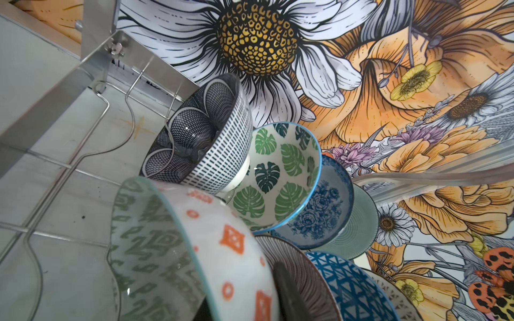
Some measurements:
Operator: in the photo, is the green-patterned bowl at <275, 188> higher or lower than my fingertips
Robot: Higher
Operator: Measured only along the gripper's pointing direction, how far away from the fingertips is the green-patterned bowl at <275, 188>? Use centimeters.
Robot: 12
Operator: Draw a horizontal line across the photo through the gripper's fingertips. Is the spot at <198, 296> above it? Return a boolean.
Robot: False
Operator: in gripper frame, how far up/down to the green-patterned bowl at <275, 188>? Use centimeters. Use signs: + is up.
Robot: -3
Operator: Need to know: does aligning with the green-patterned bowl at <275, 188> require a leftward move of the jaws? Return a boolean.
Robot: False
